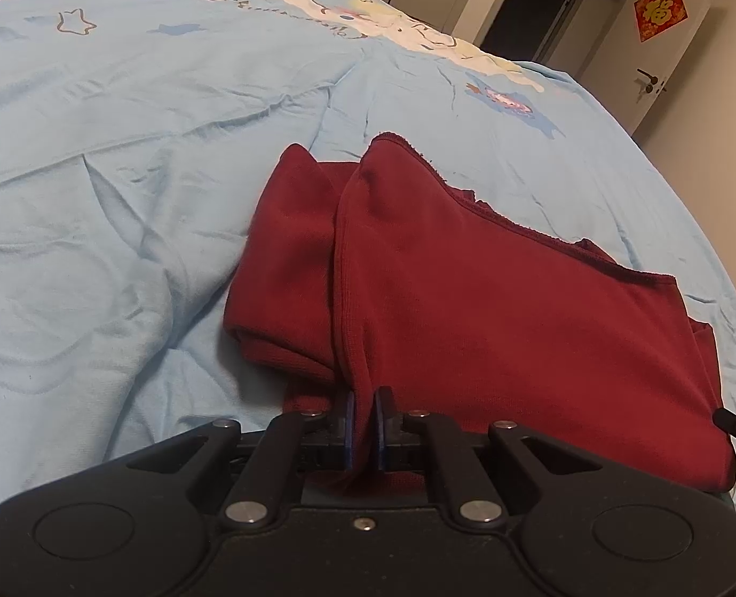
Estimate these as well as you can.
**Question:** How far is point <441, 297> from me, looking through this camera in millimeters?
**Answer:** Approximately 212 mm.

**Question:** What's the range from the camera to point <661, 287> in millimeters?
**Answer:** Depth: 363 mm.

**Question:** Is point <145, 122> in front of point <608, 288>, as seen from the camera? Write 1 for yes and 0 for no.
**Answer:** 1

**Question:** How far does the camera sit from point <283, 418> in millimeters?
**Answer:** Point <283, 418> sits about 104 mm away.

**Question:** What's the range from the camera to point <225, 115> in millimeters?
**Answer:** Somewhere near 298 mm.

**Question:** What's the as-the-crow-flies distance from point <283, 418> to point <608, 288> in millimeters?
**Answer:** Around 342 mm.

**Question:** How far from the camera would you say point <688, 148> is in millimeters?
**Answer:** About 1647 mm.

